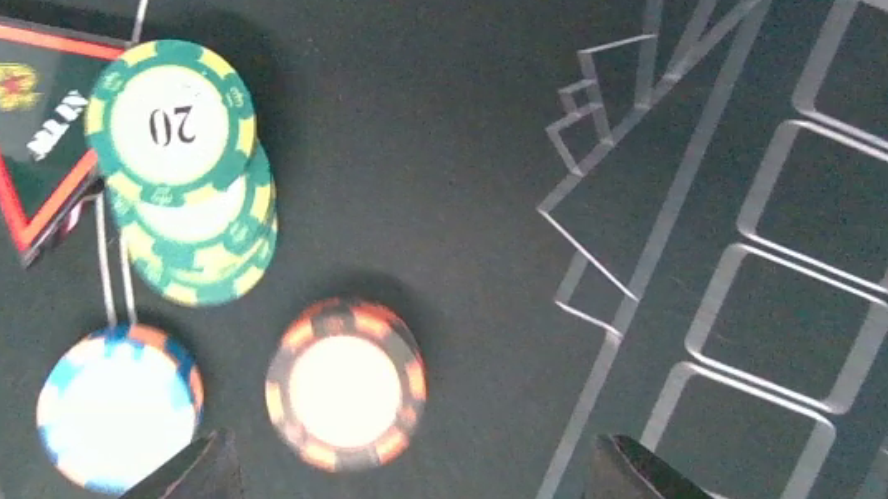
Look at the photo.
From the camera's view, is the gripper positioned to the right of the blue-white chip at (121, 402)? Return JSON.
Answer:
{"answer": true}
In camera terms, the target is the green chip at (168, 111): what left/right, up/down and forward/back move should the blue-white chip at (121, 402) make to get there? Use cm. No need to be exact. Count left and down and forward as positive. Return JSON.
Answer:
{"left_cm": -2, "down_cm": -7, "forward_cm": -1}
